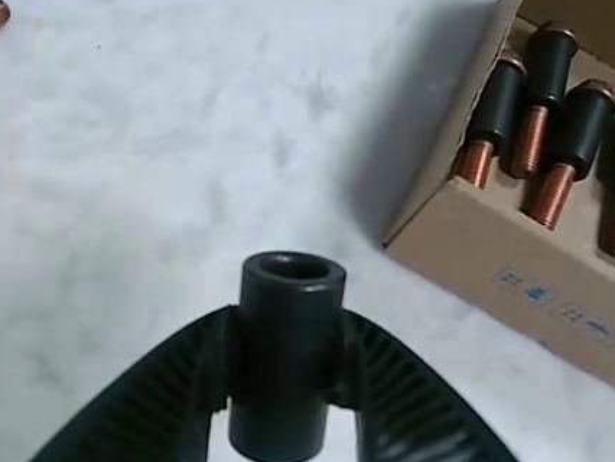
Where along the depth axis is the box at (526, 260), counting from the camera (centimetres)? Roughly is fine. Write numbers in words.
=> nineteen centimetres
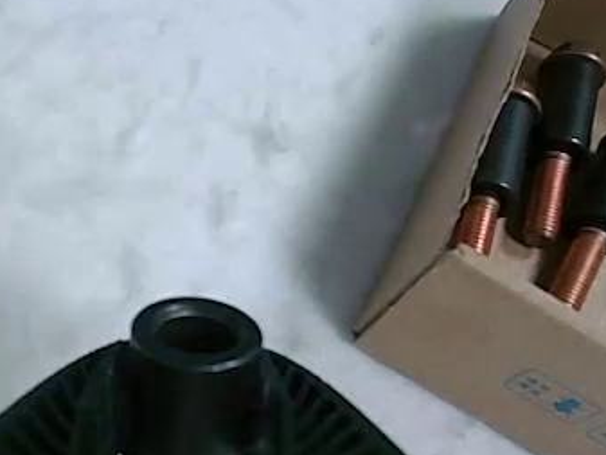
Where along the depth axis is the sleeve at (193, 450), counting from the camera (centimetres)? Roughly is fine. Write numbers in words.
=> twelve centimetres
